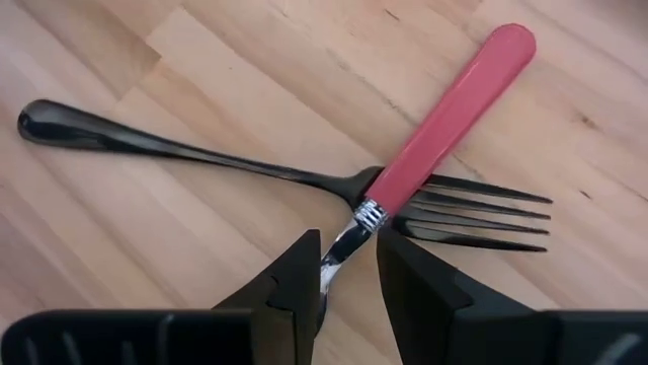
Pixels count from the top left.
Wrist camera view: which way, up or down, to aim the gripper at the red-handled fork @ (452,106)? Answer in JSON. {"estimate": "up"}
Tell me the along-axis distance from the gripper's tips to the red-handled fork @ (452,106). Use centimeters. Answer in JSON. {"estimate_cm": 3.4}
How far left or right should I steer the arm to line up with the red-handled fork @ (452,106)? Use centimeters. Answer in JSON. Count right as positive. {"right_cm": 4.0}
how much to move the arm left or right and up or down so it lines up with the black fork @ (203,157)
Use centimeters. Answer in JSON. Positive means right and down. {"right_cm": -5.9, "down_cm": -1.9}
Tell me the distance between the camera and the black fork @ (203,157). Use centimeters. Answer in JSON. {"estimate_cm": 13.3}
